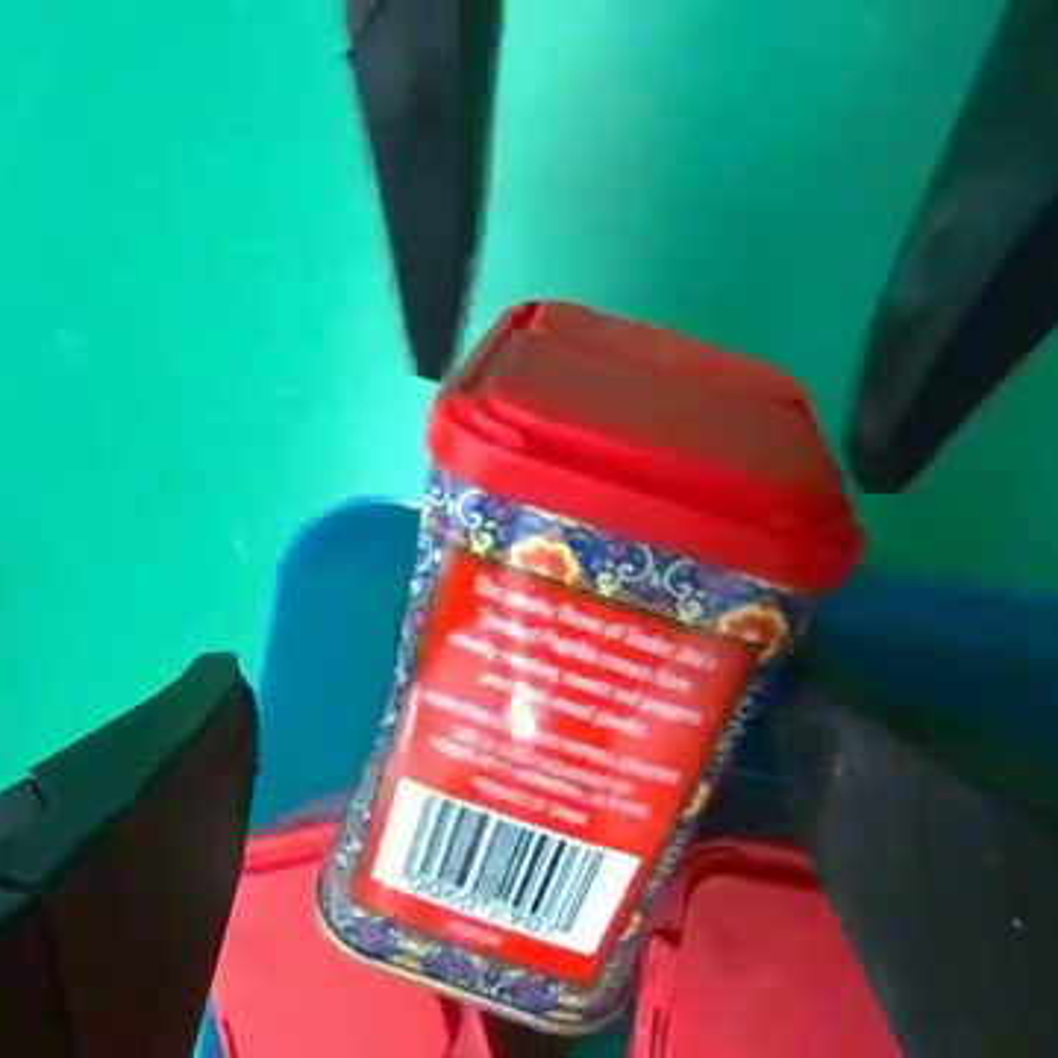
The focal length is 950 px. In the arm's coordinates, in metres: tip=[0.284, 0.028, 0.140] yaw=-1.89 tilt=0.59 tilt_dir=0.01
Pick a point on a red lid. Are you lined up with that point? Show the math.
Red lid: pixel (615, 424)
Where the gripper would land: (514, 703)
Gap right in the picture ≈ 0.013 m
Gap up in the picture ≈ 0.028 m
Picture right, in the arm's axes = (cos(yaw), sin(yaw)) = (cos(-1.89), sin(-1.89)) = (-0.314, -0.949)
Picture up, in the arm's axes = (-sin(yaw), cos(yaw)) = (0.949, -0.314)
Move = gap right × picture right + gap up × picture up = 0.013 × (-0.314, -0.949) + 0.028 × (0.949, -0.314) = (0.022, -0.021) m
Goal = tip + move = (0.284, 0.028) + (0.022, -0.021) = (0.306, 0.007) m
Length of the move = √(0.022² + (-0.021)²) = 0.030 m
Lined up (within 0.02 m)? 0.030 ≥ 0.02, so no
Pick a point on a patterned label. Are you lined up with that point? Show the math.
Patterned label: pixel (571, 700)
Where the gripper would land: (514, 703)
Gap right in the picture ≈ 0.006 m
Gap up in the picture ≈ 0.000 m
Picture right, in the arm's axes = (cos(yaw), sin(yaw)) = (cos(-1.89), sin(-1.89)) = (-0.314, -0.949)
Picture up, in the arm's axes = (-sin(yaw), cos(yaw)) = (0.949, -0.314)
Move = gap right × picture right + gap up × picture up = 0.006 × (-0.314, -0.949) + 0.000 × (0.949, -0.314) = (-0.002, -0.006) m
Goal = tip + move = (0.284, 0.028) + (-0.002, -0.006) = (0.282, 0.022) m
Length of the move = √((-0.002)² + (-0.006)²) = 0.006 m
Lined up (within 0.02 m)? 0.006 < 0.02, so yes
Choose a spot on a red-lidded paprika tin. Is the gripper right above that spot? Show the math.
Red-lidded paprika tin: pixel (636, 533)
Where the gripper would land: (514, 703)
Gap right in the picture ≈ 0.015 m
Gap up in the picture ≈ 0.016 m
Picture right, in the arm's axes = (cos(yaw), sin(yaw)) = (cos(-1.89), sin(-1.89)) = (-0.314, -0.949)
Picture up, in the arm's axes = (-sin(yaw), cos(yaw)) = (0.949, -0.314)
Move = gap right × picture right + gap up × picture up = 0.015 × (-0.314, -0.949) + 0.016 × (0.949, -0.314) = (0.010, -0.019) m
Goal = tip + move = (0.284, 0.028) + (0.010, -0.019) = (0.294, 0.009) m
Length of the move = √(0.010² + (-0.019)²) = 0.021 m
Lined up (within 0.02 m)? 0.021 ≥ 0.02, so no
